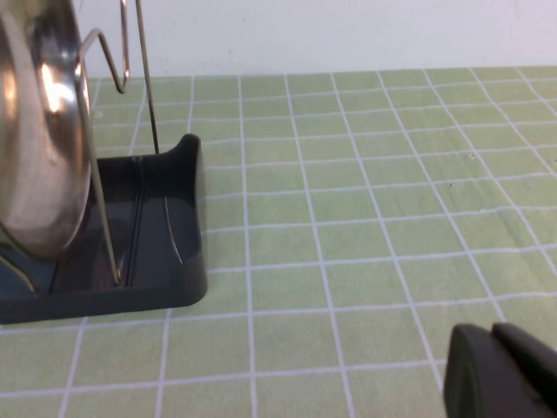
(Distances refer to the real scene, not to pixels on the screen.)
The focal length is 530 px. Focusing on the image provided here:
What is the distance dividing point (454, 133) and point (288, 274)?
23.2 centimetres

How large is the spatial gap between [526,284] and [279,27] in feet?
1.120

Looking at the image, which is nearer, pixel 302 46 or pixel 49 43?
pixel 49 43

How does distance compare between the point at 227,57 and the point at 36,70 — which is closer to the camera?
the point at 36,70

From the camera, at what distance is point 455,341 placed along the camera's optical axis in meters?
0.111

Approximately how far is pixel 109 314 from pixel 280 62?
34.2cm

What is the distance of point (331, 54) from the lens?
557 mm

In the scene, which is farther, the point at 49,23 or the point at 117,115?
the point at 117,115

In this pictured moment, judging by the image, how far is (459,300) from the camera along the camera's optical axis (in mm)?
337

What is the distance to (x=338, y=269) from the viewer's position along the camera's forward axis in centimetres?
35.6

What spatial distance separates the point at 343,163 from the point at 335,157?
0.011 m

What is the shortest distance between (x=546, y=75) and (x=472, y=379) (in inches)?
22.23

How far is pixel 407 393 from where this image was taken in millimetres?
288

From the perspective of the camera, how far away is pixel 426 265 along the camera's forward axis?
1.180 ft

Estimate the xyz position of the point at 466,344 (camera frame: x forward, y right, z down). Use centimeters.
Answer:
(10.4, 3.7, 2.4)

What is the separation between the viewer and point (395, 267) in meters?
0.357

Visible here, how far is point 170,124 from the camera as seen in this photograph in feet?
1.604

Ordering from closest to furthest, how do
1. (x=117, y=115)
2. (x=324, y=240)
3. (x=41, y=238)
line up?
(x=41, y=238), (x=324, y=240), (x=117, y=115)

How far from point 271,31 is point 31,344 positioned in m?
0.375

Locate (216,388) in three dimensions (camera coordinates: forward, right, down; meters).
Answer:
(0.288, -0.033, 0.092)

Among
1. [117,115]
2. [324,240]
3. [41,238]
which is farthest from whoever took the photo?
[117,115]

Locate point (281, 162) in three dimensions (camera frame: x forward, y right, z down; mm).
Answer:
(447, 4, -49)

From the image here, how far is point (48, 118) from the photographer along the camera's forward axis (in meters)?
0.328
